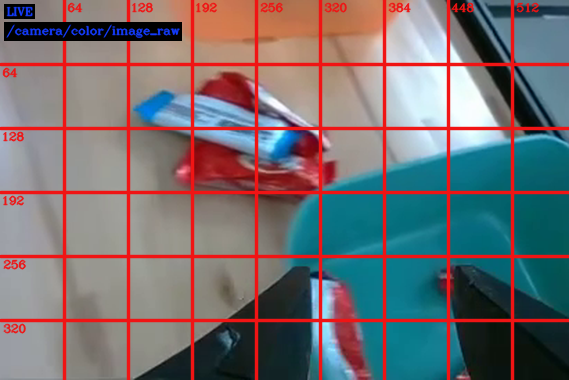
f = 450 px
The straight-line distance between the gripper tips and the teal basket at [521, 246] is 9in.
